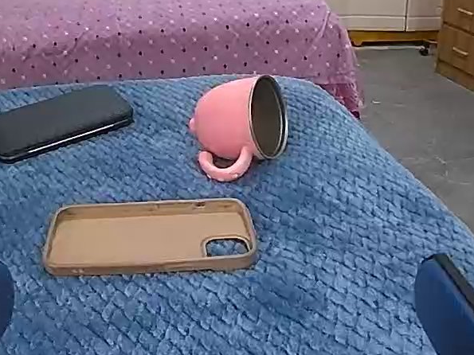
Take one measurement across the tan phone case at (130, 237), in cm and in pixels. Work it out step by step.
True span ~ 15.4 cm
Opposite edges: (44, 241), (255, 233)
Span in the image = sqrt((255 - 44)**2 + (241 - 233)**2) = 211 px
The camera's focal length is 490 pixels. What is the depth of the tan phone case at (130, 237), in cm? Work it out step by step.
Depth = focal length * true span / span in the image = 490 * 15.4 / 211 = 35.8 cm
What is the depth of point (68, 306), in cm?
28.4
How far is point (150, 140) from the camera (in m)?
0.498
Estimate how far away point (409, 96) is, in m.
2.055
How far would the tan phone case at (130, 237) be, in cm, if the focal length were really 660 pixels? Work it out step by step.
Depth = focal length * true span / span in the image = 660 * 15.4 / 211 = 48.2 cm
